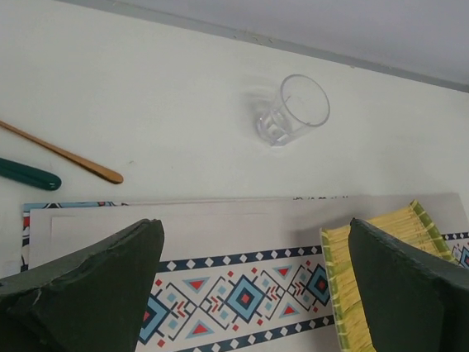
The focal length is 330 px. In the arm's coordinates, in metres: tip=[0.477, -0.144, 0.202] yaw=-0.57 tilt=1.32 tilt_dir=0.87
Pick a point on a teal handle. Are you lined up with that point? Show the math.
Teal handle: at (27, 175)
Spot straight below the gripper: (165, 275)
Offset right in the image ~ -0.125 m
Offset up in the image ~ 0.069 m
Image right, in the arm's axes = (cos(yaw), sin(yaw)) = (cos(-0.57), sin(-0.57)) = (0.842, -0.540)
Image up, in the arm's axes = (-sin(yaw), cos(yaw)) = (0.540, 0.842)
Move = offset right * image right + offset up * image up = -0.125 * (0.842, -0.540) + 0.069 * (0.540, 0.842) = (-0.068, 0.126) m
New position = tip + move = (0.477, -0.144) + (-0.068, 0.126) = (0.409, -0.018) m
Distance to move = sqrt((-0.068)**2 + 0.126**2) = 0.143 m
Lined up (within 0.02 m)? 0.143 >= 0.02, so no
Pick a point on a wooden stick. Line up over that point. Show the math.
Wooden stick: at (97, 169)
Spot straight below the gripper: (165, 275)
Offset right in the image ~ -0.074 m
Offset up in the image ~ 0.088 m
Image right, in the arm's axes = (cos(yaw), sin(yaw)) = (cos(-0.57), sin(-0.57)) = (0.842, -0.540)
Image up, in the arm's axes = (-sin(yaw), cos(yaw)) = (0.540, 0.842)
Move = offset right * image right + offset up * image up = -0.074 * (0.842, -0.540) + 0.088 * (0.540, 0.842) = (-0.015, 0.114) m
New position = tip + move = (0.477, -0.144) + (-0.015, 0.114) = (0.462, -0.030) m
Distance to move = sqrt((-0.015)**2 + 0.114**2) = 0.115 m
Lined up to begin with (within 0.02 m)? 0.115 >= 0.02, so no
